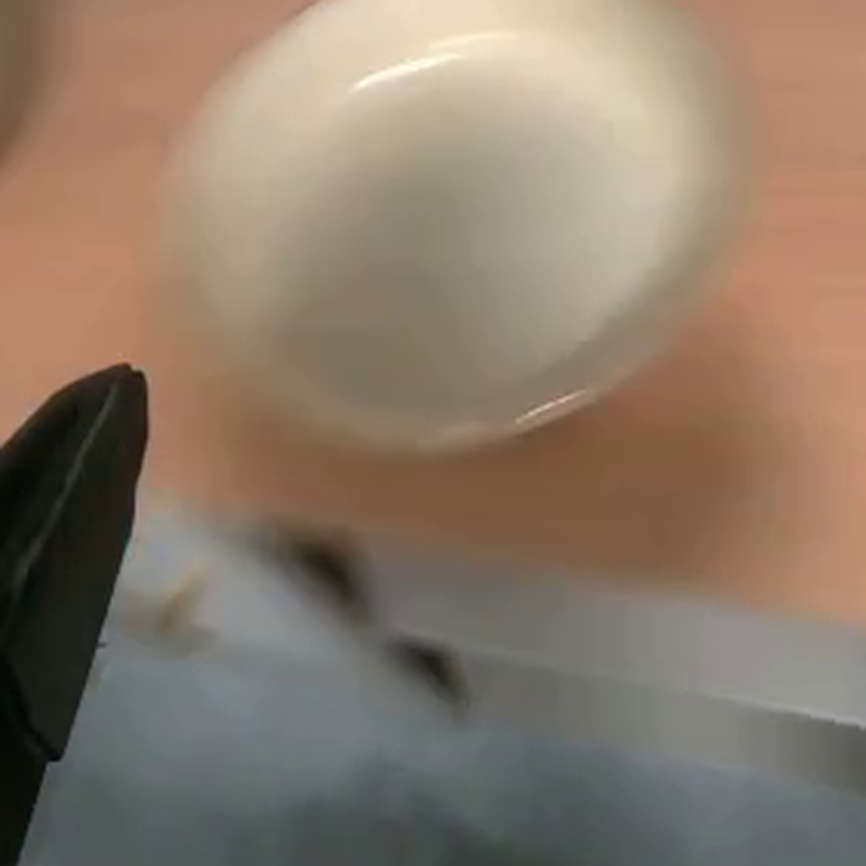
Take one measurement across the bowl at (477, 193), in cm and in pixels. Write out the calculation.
Physical size ≈ 14.5 cm
Endpoints: (192, 294), (731, 105)
Size in the image = √((731 − 192)² + (294 − 105)²) = 571 px
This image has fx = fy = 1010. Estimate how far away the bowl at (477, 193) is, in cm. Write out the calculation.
Depth = focal length × physical size / size in the image = 1010 × 14.5 / 571 = 25.6 cm
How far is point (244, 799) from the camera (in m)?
1.030
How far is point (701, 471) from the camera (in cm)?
23.7
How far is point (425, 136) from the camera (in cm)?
28.6
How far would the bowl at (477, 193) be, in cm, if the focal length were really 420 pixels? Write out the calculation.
Depth = focal length × physical size / size in the image = 420 × 14.5 / 571 = 10.7 cm
